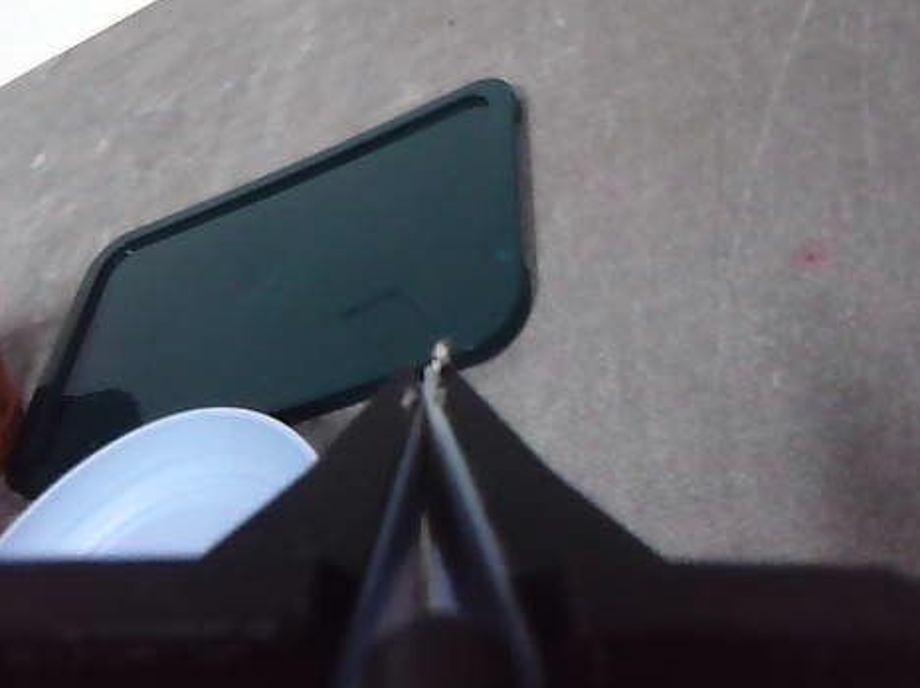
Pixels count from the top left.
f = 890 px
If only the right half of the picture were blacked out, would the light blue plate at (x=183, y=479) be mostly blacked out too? No.
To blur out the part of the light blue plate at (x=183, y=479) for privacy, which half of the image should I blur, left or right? Left.
